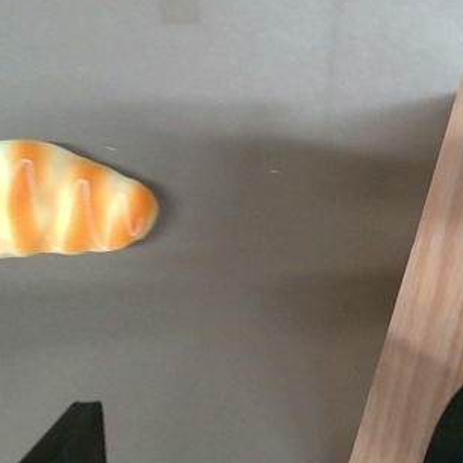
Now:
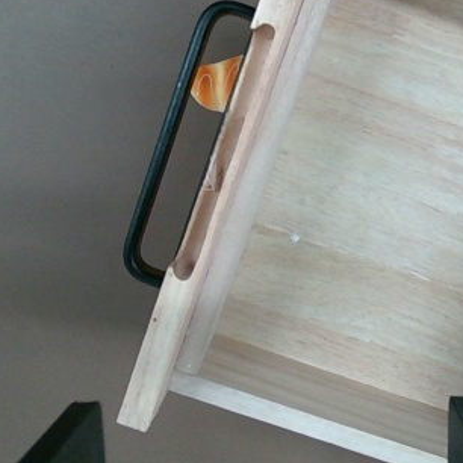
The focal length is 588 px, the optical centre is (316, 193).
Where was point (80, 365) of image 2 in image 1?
out of view
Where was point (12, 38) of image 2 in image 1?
out of view
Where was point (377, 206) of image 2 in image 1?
out of view
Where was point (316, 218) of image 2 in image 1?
out of view
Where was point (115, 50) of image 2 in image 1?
out of view
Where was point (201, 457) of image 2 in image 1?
out of view
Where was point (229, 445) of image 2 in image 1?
out of view
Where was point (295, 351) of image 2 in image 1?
out of view
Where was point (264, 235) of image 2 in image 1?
out of view
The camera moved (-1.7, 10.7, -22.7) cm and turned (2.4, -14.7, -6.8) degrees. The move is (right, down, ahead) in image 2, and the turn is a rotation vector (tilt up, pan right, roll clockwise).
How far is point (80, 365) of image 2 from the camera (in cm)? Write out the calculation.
In image 1: out of view, so can't triangulate
Depth ≈ 61.9 cm
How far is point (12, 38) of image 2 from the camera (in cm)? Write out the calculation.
In image 1: out of view, so can't triangulate
Depth ≈ 57.0 cm
